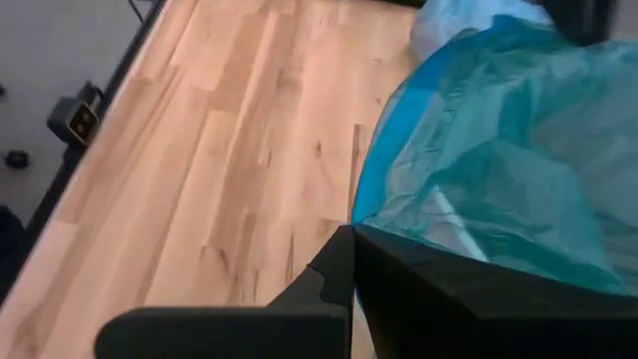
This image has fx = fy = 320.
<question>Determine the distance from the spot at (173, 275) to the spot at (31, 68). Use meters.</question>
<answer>1.568 m</answer>
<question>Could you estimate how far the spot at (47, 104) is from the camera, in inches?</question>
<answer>50.9 in</answer>
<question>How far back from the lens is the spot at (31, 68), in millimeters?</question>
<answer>1365 mm</answer>
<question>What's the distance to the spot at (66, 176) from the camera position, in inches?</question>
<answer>16.3 in</answer>
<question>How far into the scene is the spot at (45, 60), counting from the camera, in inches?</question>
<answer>54.9 in</answer>
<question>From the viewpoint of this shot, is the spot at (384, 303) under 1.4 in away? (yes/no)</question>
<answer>No</answer>
